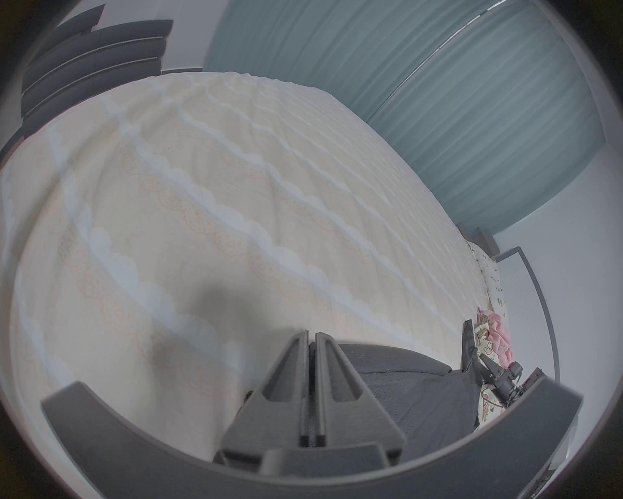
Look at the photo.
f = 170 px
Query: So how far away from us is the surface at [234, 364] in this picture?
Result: 8 cm
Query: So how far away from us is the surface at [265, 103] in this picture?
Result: 26 cm
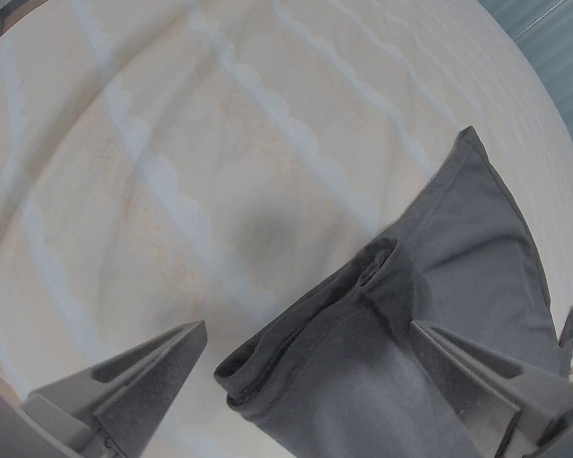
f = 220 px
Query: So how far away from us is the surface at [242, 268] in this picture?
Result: 11 cm
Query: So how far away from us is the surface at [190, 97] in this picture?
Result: 12 cm
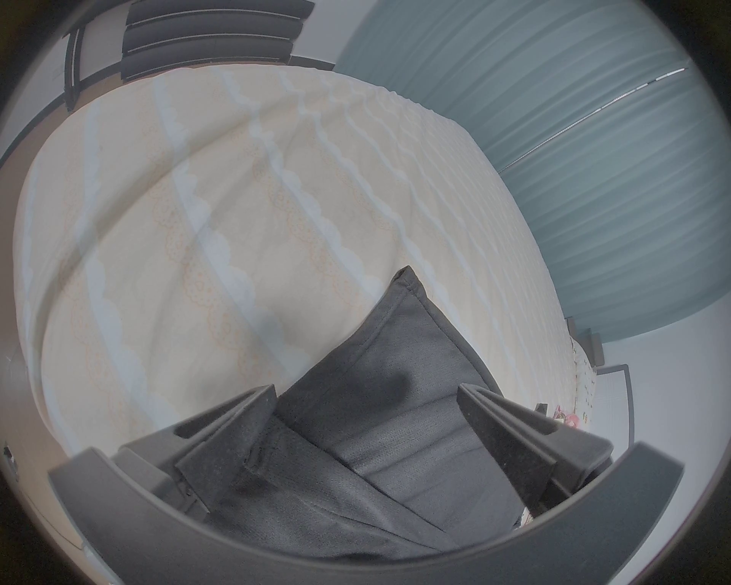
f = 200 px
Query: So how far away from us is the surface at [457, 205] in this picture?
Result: 31 cm
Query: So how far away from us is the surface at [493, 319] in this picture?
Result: 26 cm
